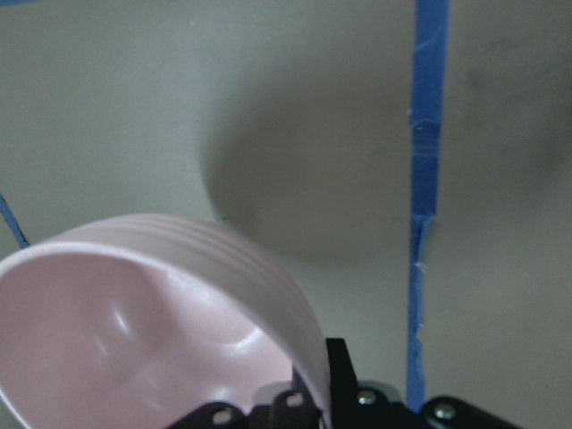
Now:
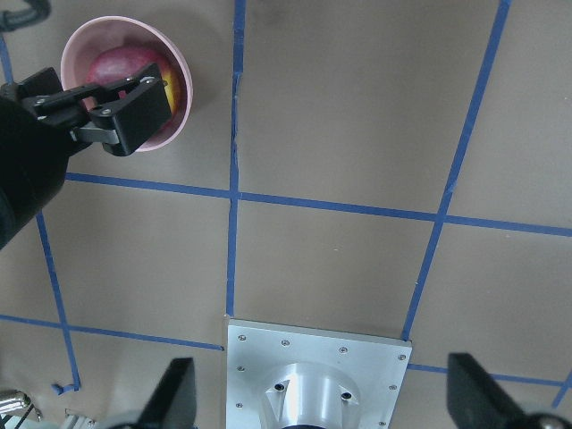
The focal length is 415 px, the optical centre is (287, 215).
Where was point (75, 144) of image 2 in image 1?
moved
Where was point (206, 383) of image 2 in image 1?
out of view
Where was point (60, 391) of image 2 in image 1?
out of view
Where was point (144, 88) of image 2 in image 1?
moved
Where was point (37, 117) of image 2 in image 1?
moved
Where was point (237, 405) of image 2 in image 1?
out of view
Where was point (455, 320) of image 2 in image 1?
out of view
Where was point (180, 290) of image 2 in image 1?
out of view
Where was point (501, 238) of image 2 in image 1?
out of view
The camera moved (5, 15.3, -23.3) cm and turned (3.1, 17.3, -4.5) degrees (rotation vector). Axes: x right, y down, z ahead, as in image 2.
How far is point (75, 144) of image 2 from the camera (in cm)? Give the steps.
Match in image 1: it moved, so can't triangulate
Estimated depth: about 25.8 cm
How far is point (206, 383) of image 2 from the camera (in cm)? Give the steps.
Match in image 1: out of view, so can't triangulate
Estimated depth: about 62.9 cm
